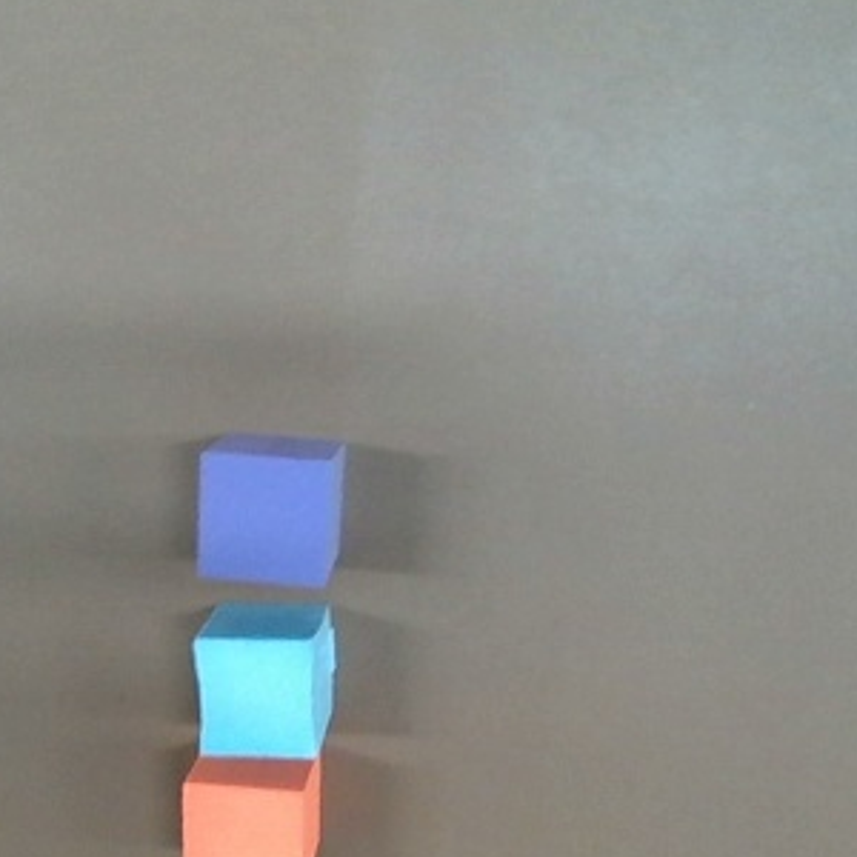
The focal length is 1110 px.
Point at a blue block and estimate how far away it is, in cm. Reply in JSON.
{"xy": [264, 655], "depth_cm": 54.6}
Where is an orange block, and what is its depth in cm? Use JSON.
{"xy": [247, 809], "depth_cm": 55.4}
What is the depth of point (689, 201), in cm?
51.0
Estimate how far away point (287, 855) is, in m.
0.559
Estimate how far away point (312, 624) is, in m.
0.564
